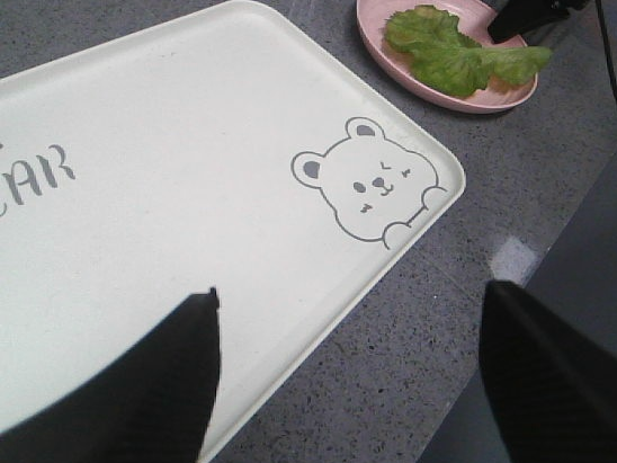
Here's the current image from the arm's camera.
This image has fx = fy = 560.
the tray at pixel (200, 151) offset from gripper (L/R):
left: 9.9 cm
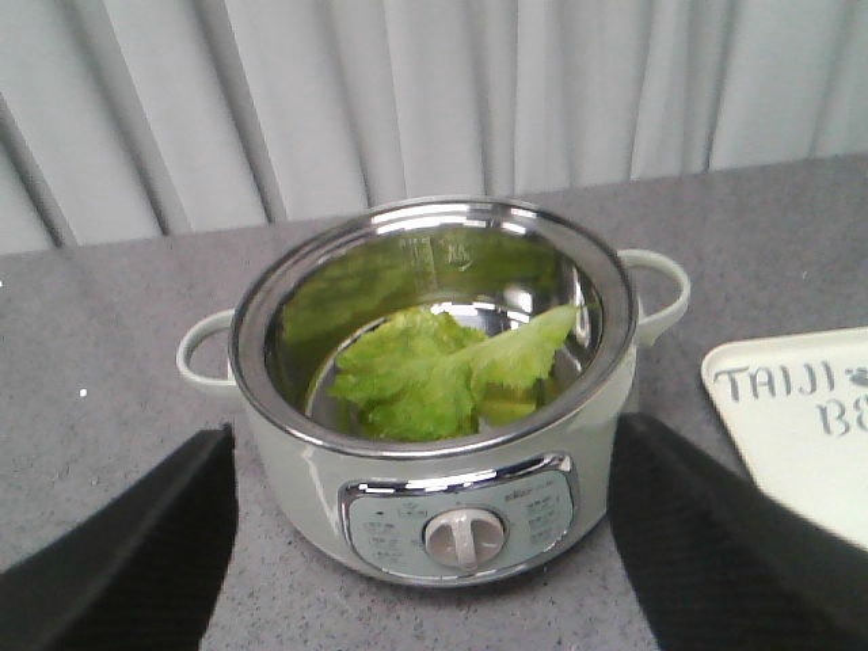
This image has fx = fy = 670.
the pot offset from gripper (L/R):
right: 3.1 cm
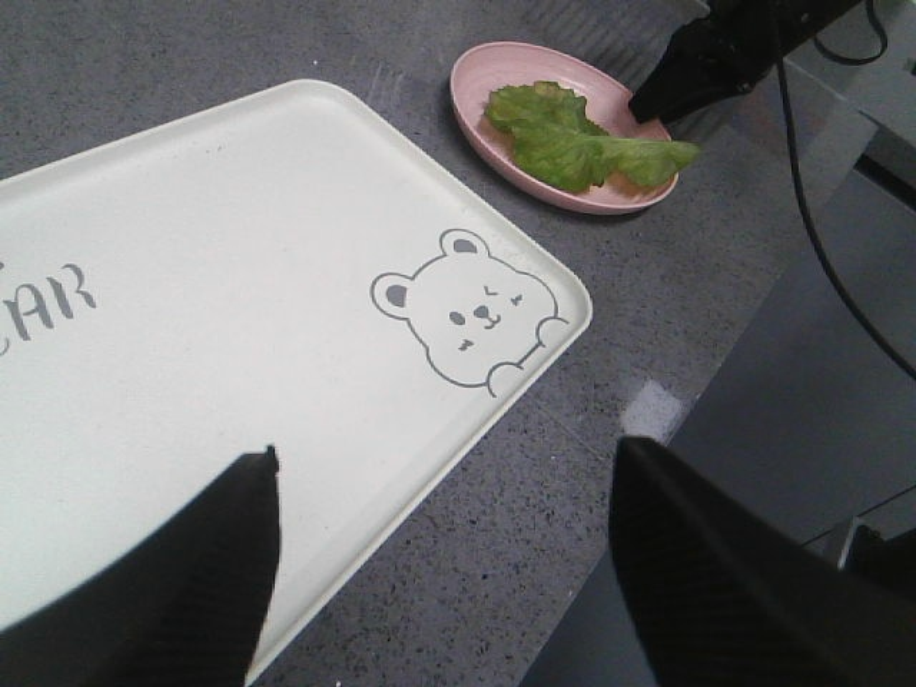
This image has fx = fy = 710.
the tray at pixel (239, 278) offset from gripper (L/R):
left: 10.6 cm
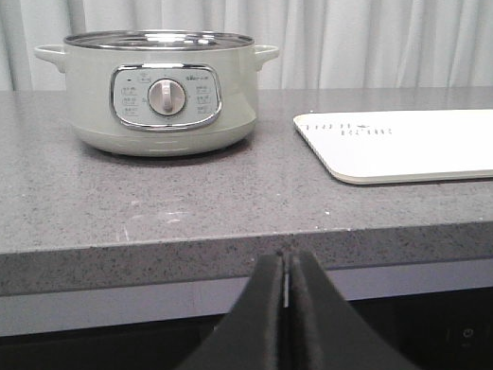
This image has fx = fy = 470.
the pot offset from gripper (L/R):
left: 13.3 cm
